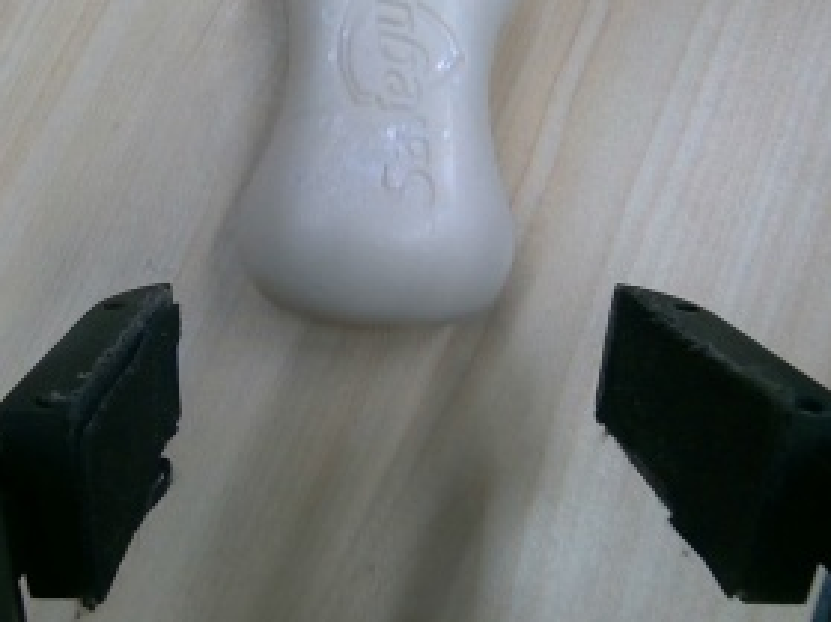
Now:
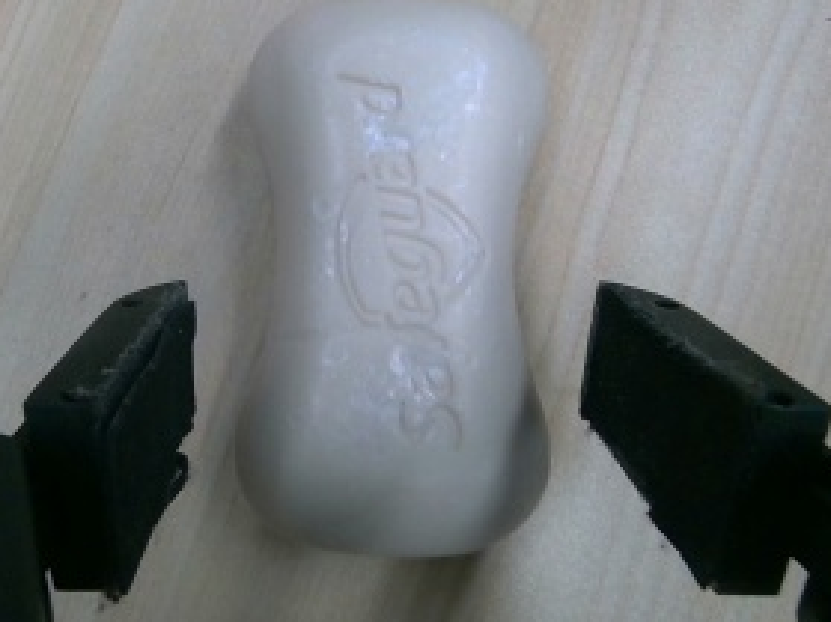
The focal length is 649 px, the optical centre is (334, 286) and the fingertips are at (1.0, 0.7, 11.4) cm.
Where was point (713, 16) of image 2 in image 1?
out of view
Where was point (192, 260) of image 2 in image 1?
[215, 100]
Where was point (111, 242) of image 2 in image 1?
[145, 84]
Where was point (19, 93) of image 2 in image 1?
out of view
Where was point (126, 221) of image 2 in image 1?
[159, 67]
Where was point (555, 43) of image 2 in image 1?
out of view
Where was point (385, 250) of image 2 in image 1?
[379, 46]
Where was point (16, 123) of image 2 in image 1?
out of view
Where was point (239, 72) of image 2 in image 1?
out of view
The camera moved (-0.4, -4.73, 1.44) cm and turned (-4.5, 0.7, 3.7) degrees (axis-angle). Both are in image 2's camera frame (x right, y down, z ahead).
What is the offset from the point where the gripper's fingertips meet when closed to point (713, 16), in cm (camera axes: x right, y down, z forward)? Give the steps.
In image 1: out of view, so can't triangulate
Depth ~ 13.2 cm
Right of the camera = (x - centre x) * depth / focal length = (713 - 334) * 13.2 / 649 = 7.7 cm
Down from the camera = (y - centre y) * depth / focal length = (16 - 286) * 13.2 / 649 = -5.5 cm
Offset = (right, down, depth) - fingertips = (7.7, -5.5, 13.2) - (1.0, 0.7, 11.4) = (6.7, -6.2, 1.8) cm
Would the fingertips close on that exact spot? no
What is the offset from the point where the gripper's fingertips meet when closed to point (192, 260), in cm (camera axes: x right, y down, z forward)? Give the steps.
In image 1: (215, 100)
Lens distortion: small
With the camera's turn undone = (215, 100) rotated by (4.5, -0.7, -3.7) degrees = (190, 52)
Shift in y = 52 - 260 = -208 px
Pixels from centre = 52 - 286 = -234 px
Depth = (focal length * move down - pixels from centre * move ahead) / shift = (649 * (-4.73) - (-234) * 1.44) / (-208) = (-3069.77 - (-336.96)) / (-208) = -2732.81 / (-208) = 13.1 cm
Right of the camera = (x - centre x) * depth / focal length = (192 - 334) * 13.1 / 649 = -2.9 cm
Down from the camera = (y - centre y) * depth / focal length = (260 - 286) * 13.1 / 649 = -0.5 cm
Offset = (right, down, depth) - fingertips = (-2.9, -0.5, 13.1) - (1.0, 0.7, 11.4) = (-3.9, -1.2, 1.7) cm
Would the fingertips close on that exact spot? no
